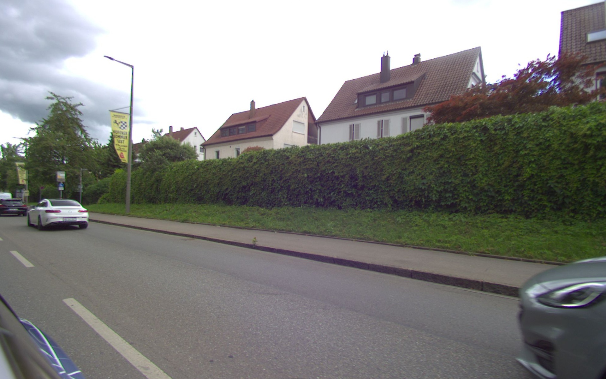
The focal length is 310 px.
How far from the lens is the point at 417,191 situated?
35.4ft

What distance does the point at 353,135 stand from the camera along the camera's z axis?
25.3 m

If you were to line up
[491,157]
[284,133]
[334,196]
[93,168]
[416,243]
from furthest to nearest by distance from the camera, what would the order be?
[93,168] > [284,133] > [334,196] > [491,157] > [416,243]

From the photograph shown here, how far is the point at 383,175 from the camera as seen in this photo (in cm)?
1182

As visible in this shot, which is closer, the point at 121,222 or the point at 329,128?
the point at 121,222

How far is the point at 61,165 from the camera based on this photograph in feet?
131

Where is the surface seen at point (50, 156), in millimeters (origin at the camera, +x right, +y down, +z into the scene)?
(-30421, -3765, 38739)

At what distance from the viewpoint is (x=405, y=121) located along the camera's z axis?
74.4ft

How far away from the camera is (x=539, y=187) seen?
337 inches

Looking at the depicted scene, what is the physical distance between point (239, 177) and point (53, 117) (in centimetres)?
3652

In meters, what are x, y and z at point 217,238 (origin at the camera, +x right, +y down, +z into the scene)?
(-2.81, 1.68, 10.92)

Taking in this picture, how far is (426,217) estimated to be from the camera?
10058mm

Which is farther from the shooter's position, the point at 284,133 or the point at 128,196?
the point at 284,133

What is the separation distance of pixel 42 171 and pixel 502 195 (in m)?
46.0

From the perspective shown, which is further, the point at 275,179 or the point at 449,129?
the point at 275,179

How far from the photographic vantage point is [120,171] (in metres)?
33.6

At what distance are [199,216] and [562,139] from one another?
16.0m

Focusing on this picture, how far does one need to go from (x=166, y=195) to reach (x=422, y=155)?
19.0m

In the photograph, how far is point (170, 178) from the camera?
901 inches

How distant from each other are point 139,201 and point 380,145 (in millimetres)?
22143

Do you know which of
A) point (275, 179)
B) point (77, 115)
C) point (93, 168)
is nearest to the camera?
point (275, 179)

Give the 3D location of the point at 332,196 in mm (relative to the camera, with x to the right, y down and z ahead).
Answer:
(1449, 338, 13344)

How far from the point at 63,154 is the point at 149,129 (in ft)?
53.6
